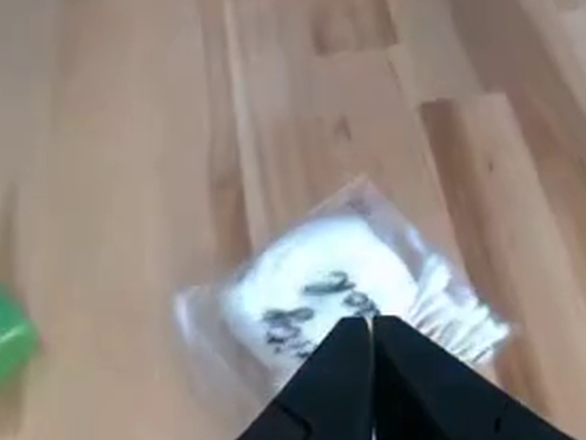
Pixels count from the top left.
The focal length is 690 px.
The point at (493,328) or the point at (386,166): which one is nearer the camera?
Answer: the point at (493,328)
Estimate depth: the point at (555,85). (in cm)
Answer: 33.3 centimetres
Give the depth of the point at (455,216) relative to the camera. (in cm)
Answer: 29.7 centimetres
How far from the camera would you say the point at (297,204) is in cm?
Answer: 30.5 centimetres
What's the distance to the point at (345,151) from the camera position in cm?
Answer: 31.9 centimetres
Depth to the point at (204,221), please. (in cm)
Answer: 30.4 centimetres
how far is the point at (493,328) from the point at (555,85) in real life
(in cm)
Answer: 13.7 centimetres
